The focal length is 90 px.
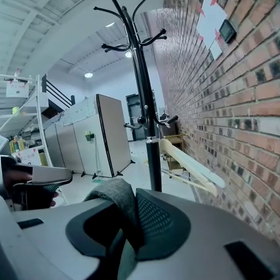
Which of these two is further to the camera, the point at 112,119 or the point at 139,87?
the point at 112,119

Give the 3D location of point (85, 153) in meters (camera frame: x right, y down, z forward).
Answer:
(-1.189, 0.292, 1.876)

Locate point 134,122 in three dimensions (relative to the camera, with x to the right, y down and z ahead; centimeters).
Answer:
(-28.7, -98.0, 512.5)

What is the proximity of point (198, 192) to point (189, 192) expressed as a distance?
249 millimetres

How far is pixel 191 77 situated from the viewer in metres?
0.820

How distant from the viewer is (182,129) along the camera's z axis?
166.6cm

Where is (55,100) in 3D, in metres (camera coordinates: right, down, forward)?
(-3.345, -1.649, 2.839)

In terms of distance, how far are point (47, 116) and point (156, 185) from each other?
15.671 ft

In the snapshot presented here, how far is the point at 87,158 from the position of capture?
6.235ft

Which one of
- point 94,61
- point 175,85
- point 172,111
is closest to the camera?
point 175,85

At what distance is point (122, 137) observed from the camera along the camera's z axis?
85.27 inches

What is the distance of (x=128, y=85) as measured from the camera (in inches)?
184.23

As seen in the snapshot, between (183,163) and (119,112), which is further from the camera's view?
(119,112)

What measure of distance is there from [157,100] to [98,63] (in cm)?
392.7

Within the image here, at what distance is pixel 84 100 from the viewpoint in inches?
64.41

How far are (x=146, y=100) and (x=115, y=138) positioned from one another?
1.707 meters

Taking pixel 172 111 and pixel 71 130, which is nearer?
pixel 71 130

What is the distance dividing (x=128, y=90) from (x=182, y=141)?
4.373 metres

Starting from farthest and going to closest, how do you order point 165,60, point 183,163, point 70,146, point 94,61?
1. point 94,61
2. point 70,146
3. point 165,60
4. point 183,163

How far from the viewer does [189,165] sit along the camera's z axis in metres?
0.294

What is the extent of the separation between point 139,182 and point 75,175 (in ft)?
5.684

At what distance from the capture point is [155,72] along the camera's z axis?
4.364 metres

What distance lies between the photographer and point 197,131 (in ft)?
3.180
